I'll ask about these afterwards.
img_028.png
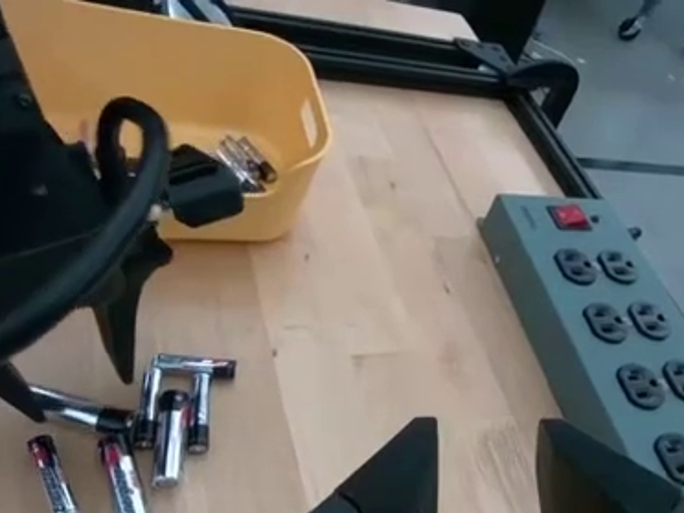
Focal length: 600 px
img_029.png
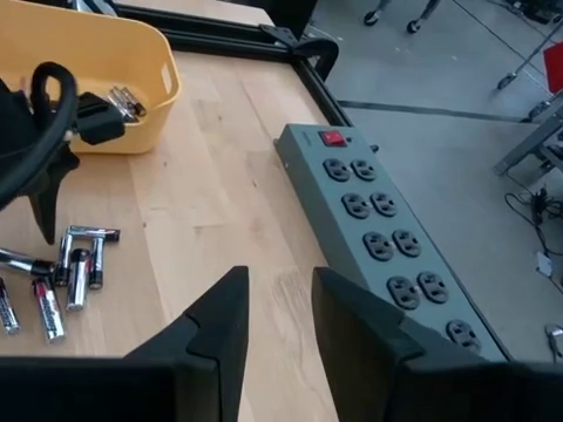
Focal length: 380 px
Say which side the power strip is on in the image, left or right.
Right

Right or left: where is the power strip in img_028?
Right

